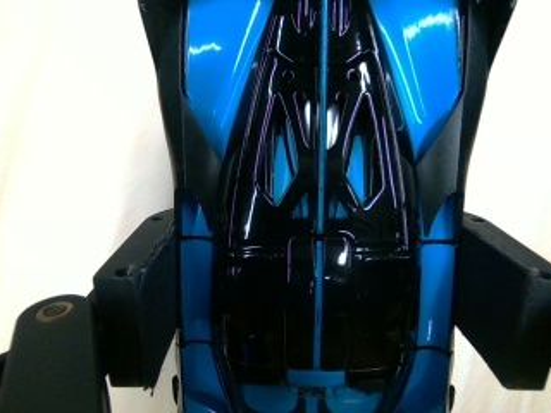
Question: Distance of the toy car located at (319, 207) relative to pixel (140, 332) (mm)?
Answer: 39 mm.

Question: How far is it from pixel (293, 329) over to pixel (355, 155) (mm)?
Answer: 36 mm.

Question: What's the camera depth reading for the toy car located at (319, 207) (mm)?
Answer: 71 mm.

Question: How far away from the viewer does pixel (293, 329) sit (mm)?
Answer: 73 mm.

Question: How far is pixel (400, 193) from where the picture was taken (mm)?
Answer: 71 mm.

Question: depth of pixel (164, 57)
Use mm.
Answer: 71 mm.

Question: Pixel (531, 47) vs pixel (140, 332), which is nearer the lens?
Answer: Pixel (140, 332).

